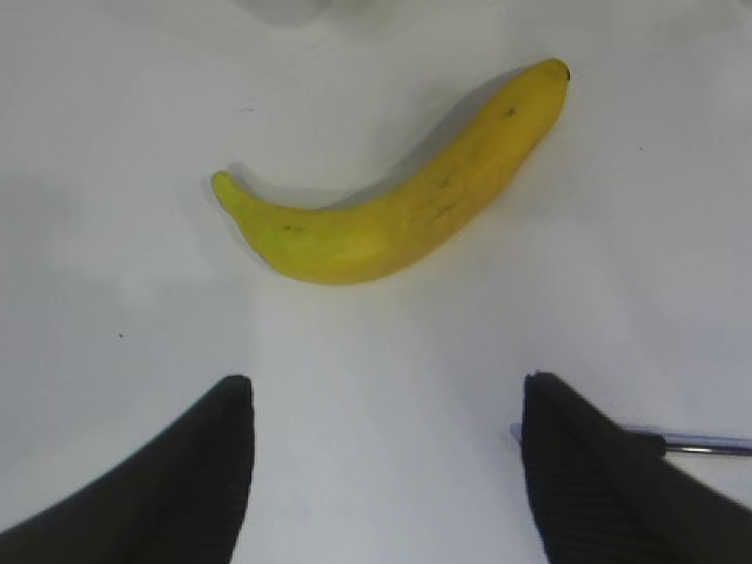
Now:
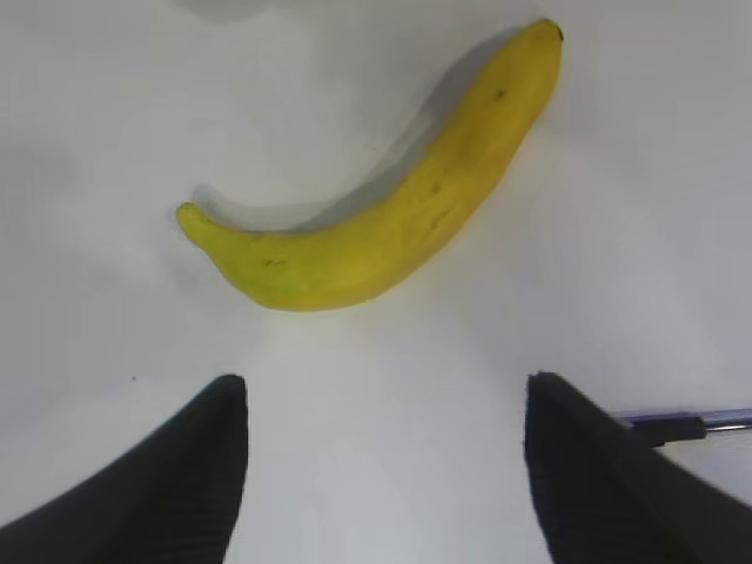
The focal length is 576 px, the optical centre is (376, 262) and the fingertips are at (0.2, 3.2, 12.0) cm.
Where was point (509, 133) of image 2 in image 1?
[514, 145]
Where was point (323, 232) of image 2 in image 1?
[341, 210]
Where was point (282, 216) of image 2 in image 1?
[305, 198]
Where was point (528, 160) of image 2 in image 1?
[528, 180]
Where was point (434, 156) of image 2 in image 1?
[446, 156]
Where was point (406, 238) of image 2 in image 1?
[414, 223]
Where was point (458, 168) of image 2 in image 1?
[467, 168]
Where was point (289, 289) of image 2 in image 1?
[304, 255]
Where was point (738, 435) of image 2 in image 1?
[696, 458]
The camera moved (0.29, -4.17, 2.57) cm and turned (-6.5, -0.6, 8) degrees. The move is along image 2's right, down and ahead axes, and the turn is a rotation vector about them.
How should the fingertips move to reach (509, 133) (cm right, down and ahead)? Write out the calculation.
Match in image 1: (514, 145)
Lens distortion: small
With the camera's turn undone = (514, 145) rotated by (6.5, 0.6, -8) degrees = (502, 55)
Disparity in y = 55 - 133 = -78 px
Pixels from centre = 55 - 262 = -207 px
Depth = (focal length × move down - pixels from centre × move ahead) / disparity = (576 × (-4.17) - (-207) × 2.57) / (-78) = (-2401.92 - (-531.99)) / (-78) = -1869.93 / (-78) = 24.0 cm
Right of the camera = (x - centre x) × depth / focal length = (509 - 376) × 24.0 / 576 = 5.5 cm
Down from the camera = (y - centre y) × depth / focal length = (133 - 262) × 24.0 / 576 = -5.4 cm
Offset = (right, down, depth) - fingertips = (5.5, -5.4, 24.0) - (0.2, 3.2, 12.0) = (5.3, -8.6, 12.0) cm
If I closed now, would that point be between the fingertips? no
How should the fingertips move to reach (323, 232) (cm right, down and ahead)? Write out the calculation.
Match in image 1: (341, 210)
Lens distortion: small
With the camera's turn undone = (341, 210) rotated by (6.5, 0.6, -8) degrees = (335, 149)
Disparity in y = 149 - 232 = -83 px
Pixels from centre = 149 - 262 = -113 px
Depth = (focal length × move down - pixels from centre × move ahead) / disparity = (576 × (-4.17) - (-113) × 2.57) / (-83) = (-2401.92 - (-290.41)) / (-83) = -2111.51 / (-83) = 25.4 cm
Right of the camera = (x - centre x) × depth / focal length = (323 - 376) × 25.4 / 576 = -2.3 cm
Down from the camera = (y - centre y) × depth / focal length = (232 - 262) × 25.4 / 576 = -1.3 cm
Offset = (right, down, depth) - fingertips = (-2.3, -1.3, 25.4) - (0.2, 3.2, 12.0) = (-2.5, -4.5, 13.4) cm
If I closed now, would that point be between the fingertips? no
